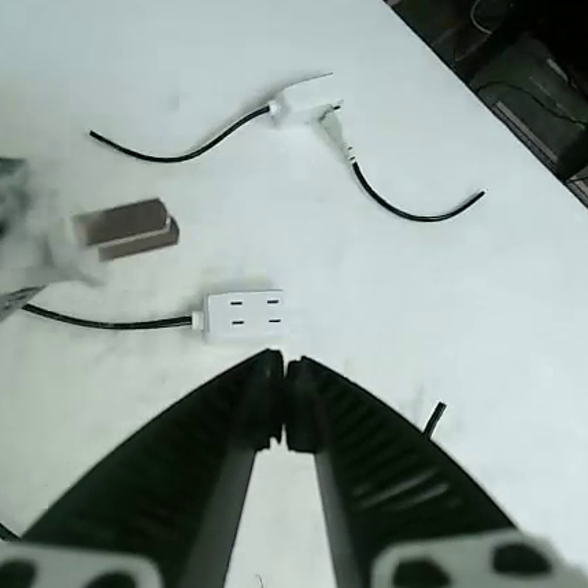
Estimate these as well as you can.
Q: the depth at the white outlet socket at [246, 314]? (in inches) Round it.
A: 15 inches
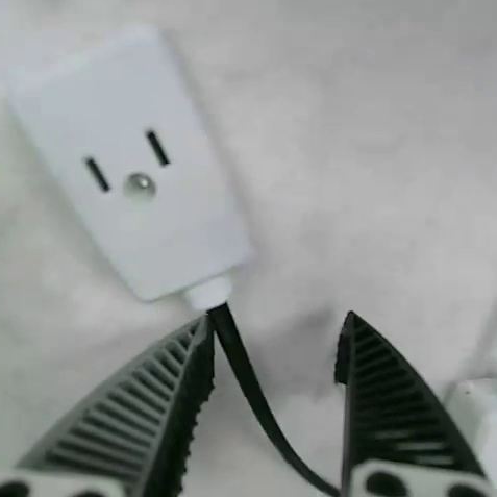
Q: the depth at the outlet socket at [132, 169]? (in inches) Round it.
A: 4 inches
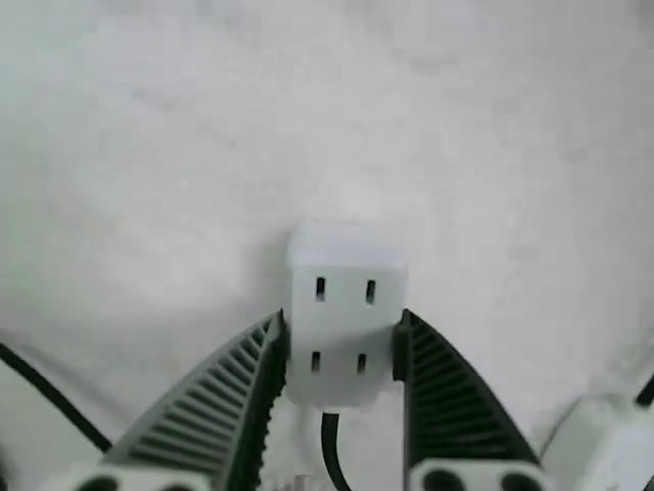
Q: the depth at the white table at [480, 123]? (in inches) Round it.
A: 4 inches
